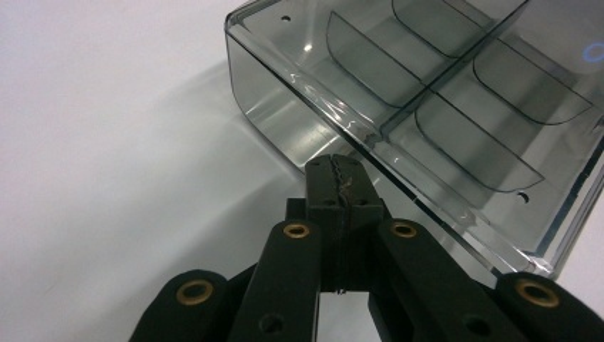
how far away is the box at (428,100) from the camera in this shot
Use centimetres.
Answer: 16.8
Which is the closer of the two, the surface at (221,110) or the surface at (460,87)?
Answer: surface at (221,110)
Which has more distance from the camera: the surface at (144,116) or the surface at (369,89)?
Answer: surface at (369,89)
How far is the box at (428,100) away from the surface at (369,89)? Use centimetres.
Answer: 3.3
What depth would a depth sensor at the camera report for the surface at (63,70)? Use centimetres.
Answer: 14.5
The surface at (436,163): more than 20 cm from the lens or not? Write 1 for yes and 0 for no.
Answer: 0
